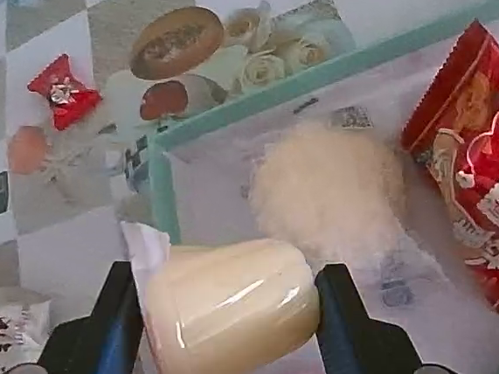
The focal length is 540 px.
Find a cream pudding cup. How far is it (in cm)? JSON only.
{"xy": [227, 320], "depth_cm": 9.9}
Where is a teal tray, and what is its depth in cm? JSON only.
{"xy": [177, 209], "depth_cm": 22.7}
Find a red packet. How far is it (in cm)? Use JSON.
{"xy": [496, 183], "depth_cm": 13.7}
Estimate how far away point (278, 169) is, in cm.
18.7
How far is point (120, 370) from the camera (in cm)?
9.0
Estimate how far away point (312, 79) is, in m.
0.211
